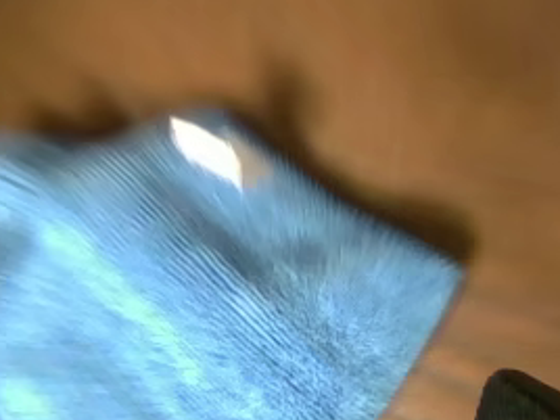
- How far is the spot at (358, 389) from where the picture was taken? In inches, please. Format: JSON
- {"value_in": 8.4}
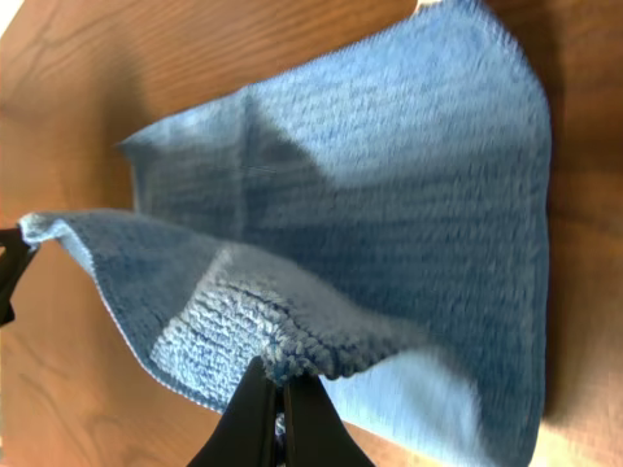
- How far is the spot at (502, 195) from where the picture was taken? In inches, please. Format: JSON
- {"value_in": 5.9}
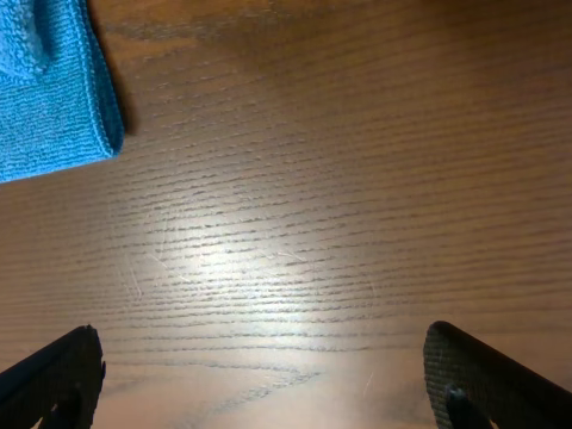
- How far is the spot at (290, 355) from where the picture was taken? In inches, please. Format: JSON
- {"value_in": 8.6}
